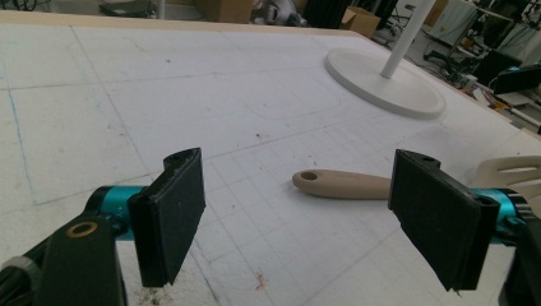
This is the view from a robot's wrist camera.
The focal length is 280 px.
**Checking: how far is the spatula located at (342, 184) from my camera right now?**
approx. 0.222m

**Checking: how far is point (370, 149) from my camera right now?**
approx. 0.301m

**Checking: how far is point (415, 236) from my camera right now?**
approx. 0.088m

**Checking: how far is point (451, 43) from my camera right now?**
approx. 3.690m

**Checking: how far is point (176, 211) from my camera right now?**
approx. 0.077m

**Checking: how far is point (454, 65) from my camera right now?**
approx. 3.221m

